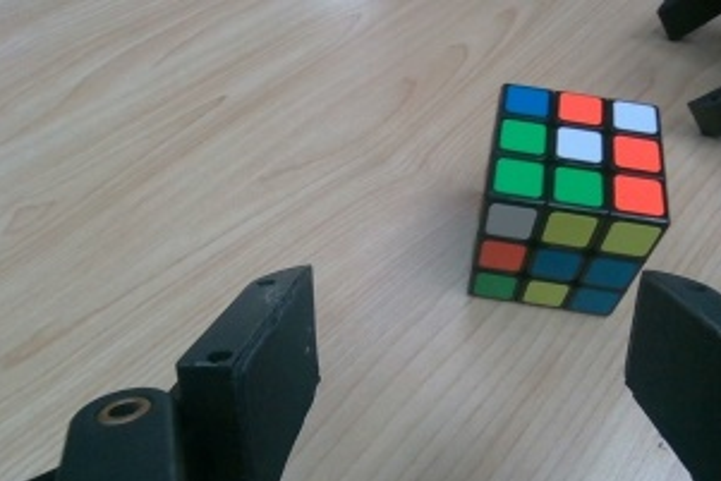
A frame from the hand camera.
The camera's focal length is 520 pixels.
Give your best guess for how wide the cube puzzle is. (Unit: millimeters) Reply in plain English.
=> The cube puzzle has a width of 54 mm.
Estimate how far from the lens the cube puzzle is. (Unit: millimeters) Reply in plain English.
=> The camera sees the cube puzzle at a depth of 155 mm.
